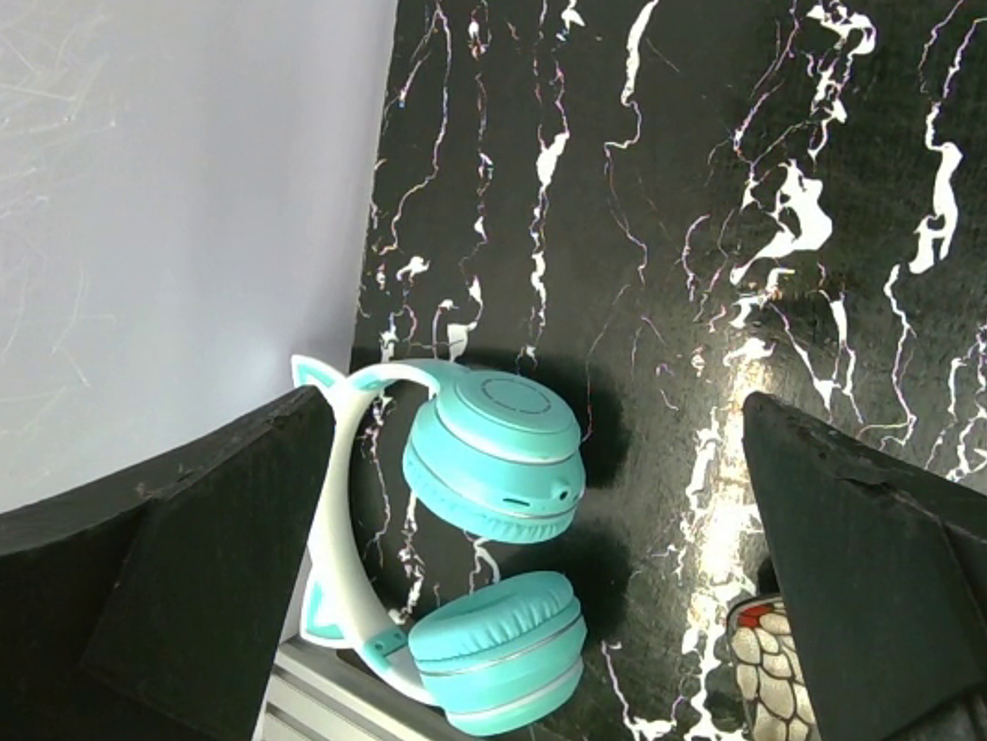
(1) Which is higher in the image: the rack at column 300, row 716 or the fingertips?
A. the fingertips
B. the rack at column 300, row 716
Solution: A. the fingertips
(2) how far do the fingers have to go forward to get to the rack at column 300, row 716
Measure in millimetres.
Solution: 19mm
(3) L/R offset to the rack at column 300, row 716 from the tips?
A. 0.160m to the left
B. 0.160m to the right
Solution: A. 0.160m to the left
